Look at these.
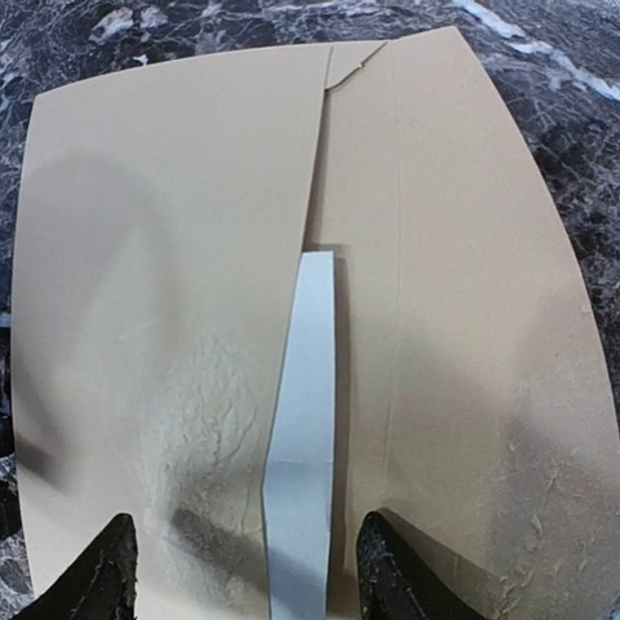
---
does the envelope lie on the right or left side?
Left.
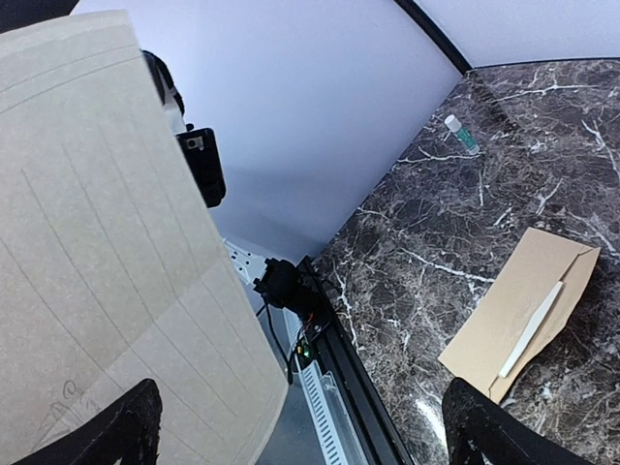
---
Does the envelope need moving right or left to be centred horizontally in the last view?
Left.
